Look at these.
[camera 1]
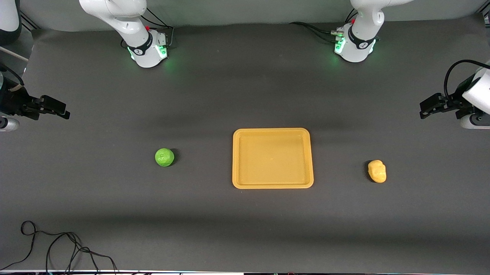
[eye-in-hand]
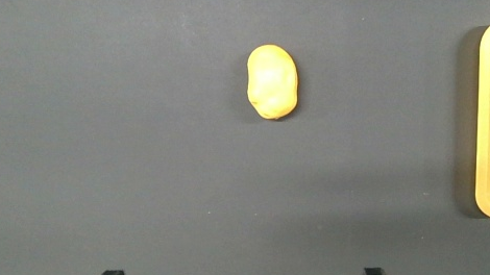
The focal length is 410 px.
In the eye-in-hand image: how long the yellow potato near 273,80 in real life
9.3 cm
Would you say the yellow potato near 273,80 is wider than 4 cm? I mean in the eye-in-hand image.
yes
